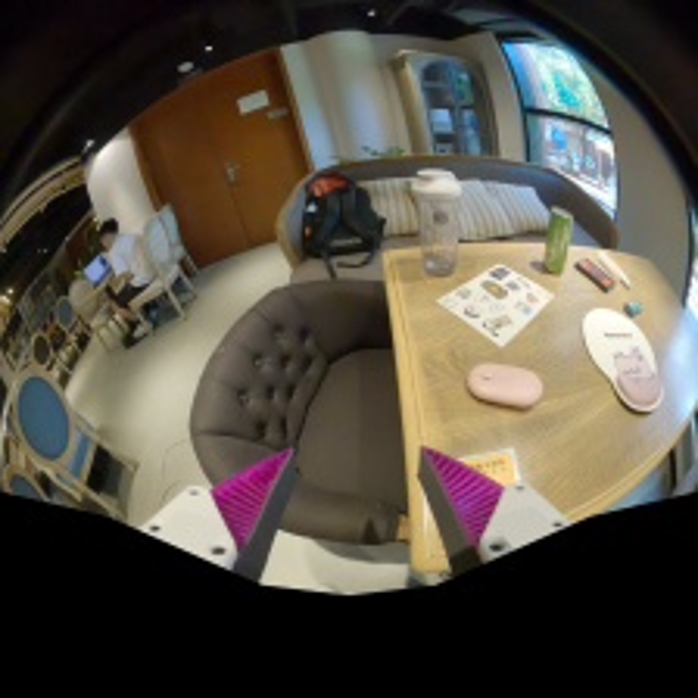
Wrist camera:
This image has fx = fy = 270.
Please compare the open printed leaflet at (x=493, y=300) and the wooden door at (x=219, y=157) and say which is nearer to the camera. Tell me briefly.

Closer: the open printed leaflet

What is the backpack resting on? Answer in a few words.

The sofa against the wall

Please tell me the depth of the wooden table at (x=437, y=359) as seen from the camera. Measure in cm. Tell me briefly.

38.5 centimeters from the camera.

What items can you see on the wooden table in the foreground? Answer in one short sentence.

There is a clear bottle with a white lid, a green can, a sheet of stickers, a pink mouse-shaped object, a white rounded mat with a cartoon animal, and a few small items.

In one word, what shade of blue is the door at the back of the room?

Brown

